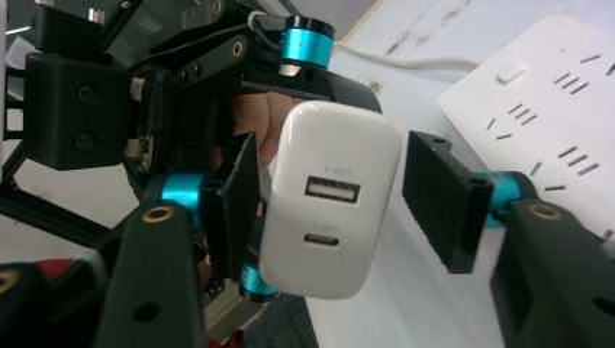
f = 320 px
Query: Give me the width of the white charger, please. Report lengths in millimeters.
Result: 33
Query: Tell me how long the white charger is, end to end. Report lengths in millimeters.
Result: 57
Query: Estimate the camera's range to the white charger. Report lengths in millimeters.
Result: 89
